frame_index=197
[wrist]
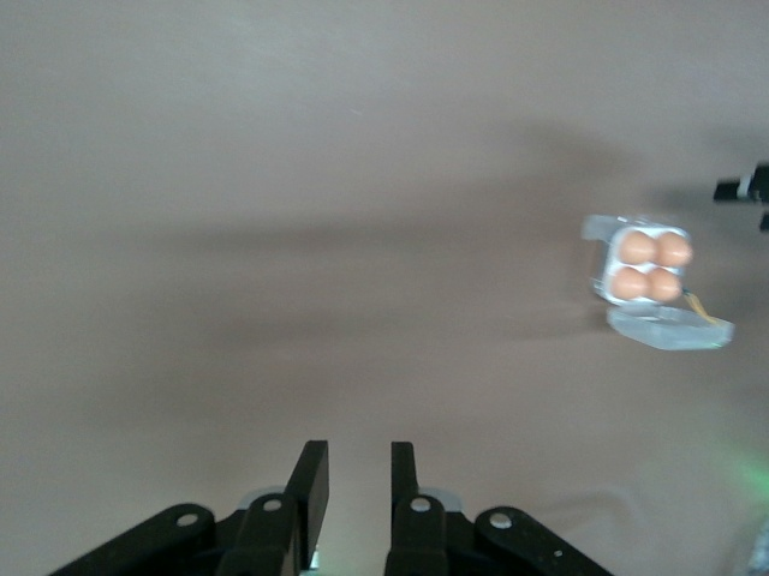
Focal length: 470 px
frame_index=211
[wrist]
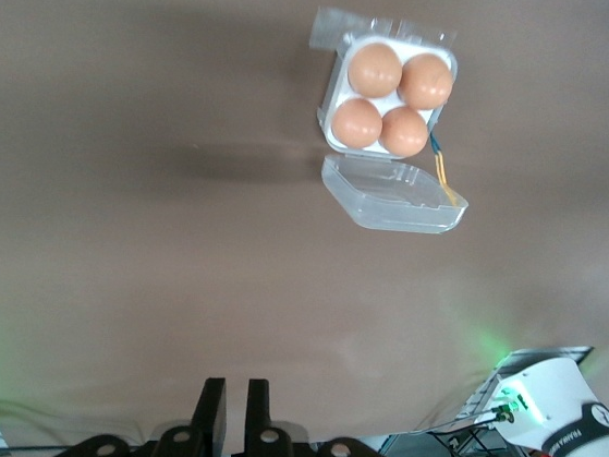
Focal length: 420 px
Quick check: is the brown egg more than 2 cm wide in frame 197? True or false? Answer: True.
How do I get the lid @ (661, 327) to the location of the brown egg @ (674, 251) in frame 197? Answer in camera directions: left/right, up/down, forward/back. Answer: Right by 5.0 cm, up by 8.6 cm, forward by 5.8 cm.
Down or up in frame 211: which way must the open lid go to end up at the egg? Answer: Up.
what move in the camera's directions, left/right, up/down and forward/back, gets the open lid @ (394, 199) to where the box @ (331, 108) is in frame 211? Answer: Left by 3.8 cm, up by 8.4 cm, forward by 5.3 cm.
